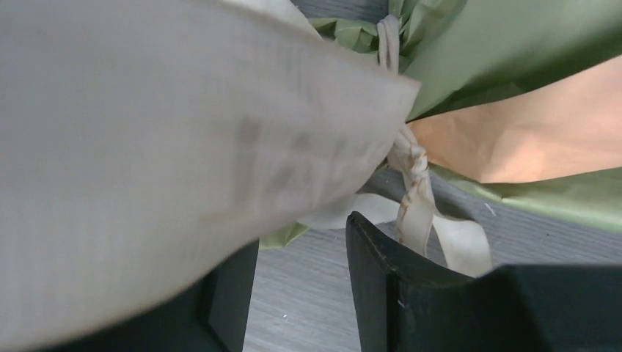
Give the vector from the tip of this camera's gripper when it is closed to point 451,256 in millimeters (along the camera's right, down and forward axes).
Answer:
(89, 27, 39)

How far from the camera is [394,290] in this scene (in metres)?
0.07

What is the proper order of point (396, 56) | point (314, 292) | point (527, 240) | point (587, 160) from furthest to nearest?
point (314, 292) → point (527, 240) → point (396, 56) → point (587, 160)

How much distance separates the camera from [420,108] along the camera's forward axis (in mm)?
122

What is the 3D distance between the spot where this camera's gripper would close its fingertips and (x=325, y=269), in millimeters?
74

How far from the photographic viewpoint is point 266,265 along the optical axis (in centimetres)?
21.6

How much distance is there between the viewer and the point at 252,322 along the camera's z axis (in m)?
0.23

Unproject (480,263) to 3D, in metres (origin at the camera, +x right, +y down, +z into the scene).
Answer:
(0.101, 0.049, 0.184)

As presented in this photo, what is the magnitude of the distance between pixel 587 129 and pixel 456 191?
0.09m

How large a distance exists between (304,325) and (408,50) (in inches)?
7.37

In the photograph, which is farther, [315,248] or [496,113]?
[315,248]

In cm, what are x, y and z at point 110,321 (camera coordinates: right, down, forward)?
(-2.7, 1.9, 4.3)

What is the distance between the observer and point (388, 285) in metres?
0.07

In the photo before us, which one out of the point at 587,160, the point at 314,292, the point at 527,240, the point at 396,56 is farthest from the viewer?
the point at 314,292

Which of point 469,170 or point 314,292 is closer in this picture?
point 469,170

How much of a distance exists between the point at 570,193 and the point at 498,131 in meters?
0.04

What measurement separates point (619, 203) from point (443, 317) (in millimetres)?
109

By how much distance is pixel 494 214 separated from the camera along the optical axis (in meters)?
0.18

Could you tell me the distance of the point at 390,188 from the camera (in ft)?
0.62

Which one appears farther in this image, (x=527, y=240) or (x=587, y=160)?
(x=527, y=240)

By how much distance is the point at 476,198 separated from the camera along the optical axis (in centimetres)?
18.2

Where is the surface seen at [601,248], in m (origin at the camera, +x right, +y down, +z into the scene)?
(0.167, 0.039, 0.178)

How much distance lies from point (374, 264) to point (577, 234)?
0.532ft

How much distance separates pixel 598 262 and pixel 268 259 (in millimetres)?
196

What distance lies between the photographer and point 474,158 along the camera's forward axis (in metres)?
0.11

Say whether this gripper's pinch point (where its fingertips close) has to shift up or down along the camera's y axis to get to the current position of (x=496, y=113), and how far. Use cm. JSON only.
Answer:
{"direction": "up", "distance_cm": 4.0}

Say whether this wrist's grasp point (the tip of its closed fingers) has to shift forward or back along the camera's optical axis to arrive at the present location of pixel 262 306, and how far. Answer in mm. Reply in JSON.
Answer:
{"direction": "forward", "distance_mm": 76}
